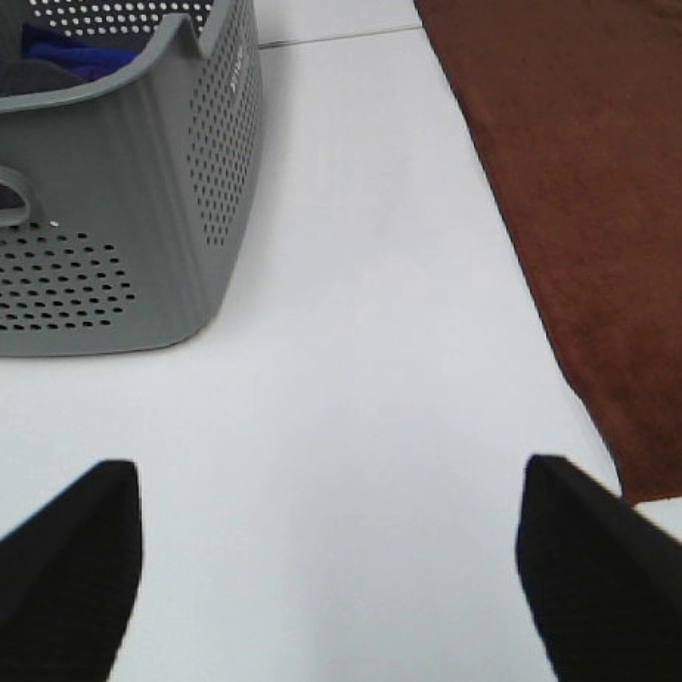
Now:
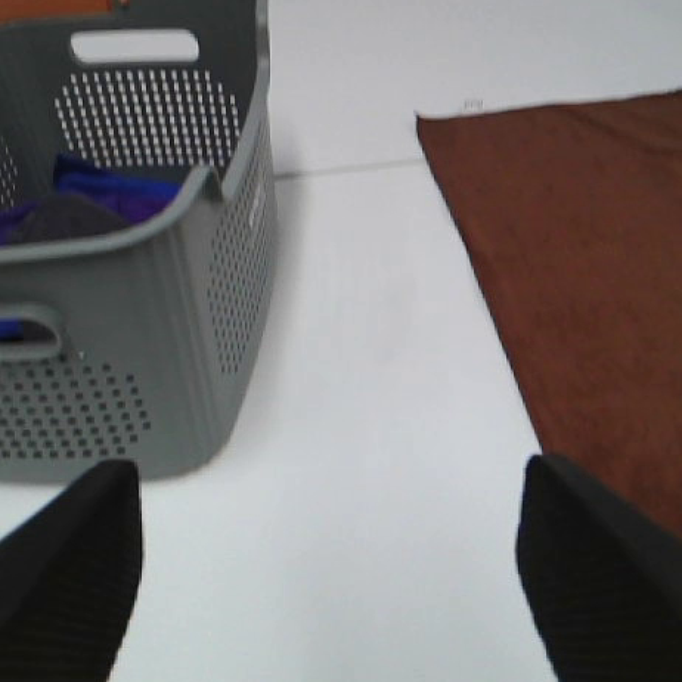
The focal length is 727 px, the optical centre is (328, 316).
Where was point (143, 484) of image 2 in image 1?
[132, 361]
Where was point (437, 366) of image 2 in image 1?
[433, 239]
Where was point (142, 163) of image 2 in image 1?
[116, 31]
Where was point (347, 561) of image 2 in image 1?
[341, 431]
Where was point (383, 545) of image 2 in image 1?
[377, 415]
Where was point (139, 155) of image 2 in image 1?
[112, 23]
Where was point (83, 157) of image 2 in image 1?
[51, 24]
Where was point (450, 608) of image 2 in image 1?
[445, 473]
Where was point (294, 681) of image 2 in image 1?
[289, 543]
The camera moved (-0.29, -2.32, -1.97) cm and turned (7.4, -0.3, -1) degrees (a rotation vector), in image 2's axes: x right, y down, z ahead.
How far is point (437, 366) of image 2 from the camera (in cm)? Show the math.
Same point in image 1: (433, 239)
Lens distortion: small
Without the rotation = (433, 239) rotated by (-7.4, 0.3, 1) degrees = (437, 335)
Shift in y = 335 - 366 = -31 px
Pixels from centre = 335 - 316 = 19 px
Depth = (focal length * move down - pixels from centre * move ahead) / shift = (727 * (-2.32) - 19 * (-1.97)) / (-31) = (-1686.64 - (-37.43)) / (-31) = -1649.21 / (-31) = 53.2 cm
